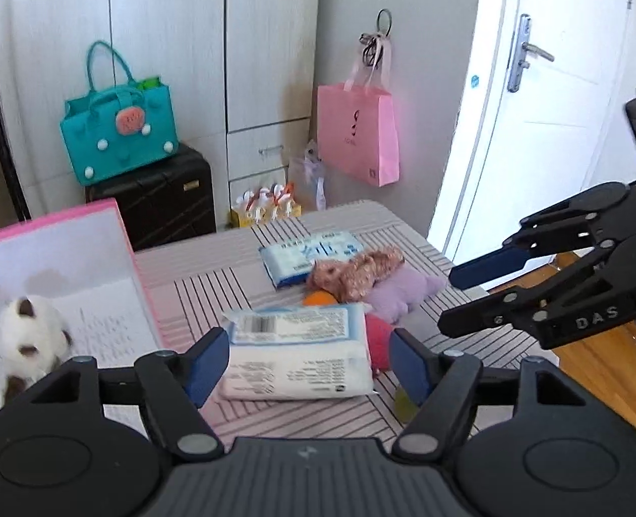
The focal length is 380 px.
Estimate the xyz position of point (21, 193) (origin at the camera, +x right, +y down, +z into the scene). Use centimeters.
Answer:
(-88.7, -18.7, 85.9)

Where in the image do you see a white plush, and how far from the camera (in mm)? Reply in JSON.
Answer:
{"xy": [31, 335], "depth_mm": 261}

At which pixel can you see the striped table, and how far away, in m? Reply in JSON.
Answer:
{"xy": [303, 416], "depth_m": 0.313}

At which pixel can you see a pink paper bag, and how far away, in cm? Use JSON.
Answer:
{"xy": [356, 133], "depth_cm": 105.9}

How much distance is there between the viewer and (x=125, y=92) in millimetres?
782

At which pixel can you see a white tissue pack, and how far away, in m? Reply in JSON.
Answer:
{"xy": [298, 355], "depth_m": 0.325}

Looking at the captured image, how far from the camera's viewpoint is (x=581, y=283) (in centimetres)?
14.2

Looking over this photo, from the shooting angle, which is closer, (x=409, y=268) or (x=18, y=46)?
(x=409, y=268)

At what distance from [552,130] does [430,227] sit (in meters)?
0.564

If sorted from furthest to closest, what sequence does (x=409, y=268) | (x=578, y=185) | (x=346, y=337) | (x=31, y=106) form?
(x=578, y=185) → (x=31, y=106) → (x=409, y=268) → (x=346, y=337)

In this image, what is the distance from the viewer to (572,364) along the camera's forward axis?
1.157 meters

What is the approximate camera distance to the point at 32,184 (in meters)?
0.865

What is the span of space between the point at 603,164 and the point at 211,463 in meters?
1.798

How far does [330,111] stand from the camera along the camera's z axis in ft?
3.683

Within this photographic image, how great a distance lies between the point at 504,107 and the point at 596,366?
1.061 metres

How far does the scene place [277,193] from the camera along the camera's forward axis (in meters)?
1.421

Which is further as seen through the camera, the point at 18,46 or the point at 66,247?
the point at 18,46

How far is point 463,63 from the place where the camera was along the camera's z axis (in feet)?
2.463

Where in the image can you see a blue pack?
(308, 254)

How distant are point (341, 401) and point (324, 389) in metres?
0.040

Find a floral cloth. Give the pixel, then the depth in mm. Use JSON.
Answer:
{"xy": [354, 272], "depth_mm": 388}

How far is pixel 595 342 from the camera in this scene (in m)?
1.241

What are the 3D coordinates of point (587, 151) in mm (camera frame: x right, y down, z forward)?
(1100, -425, 1198)
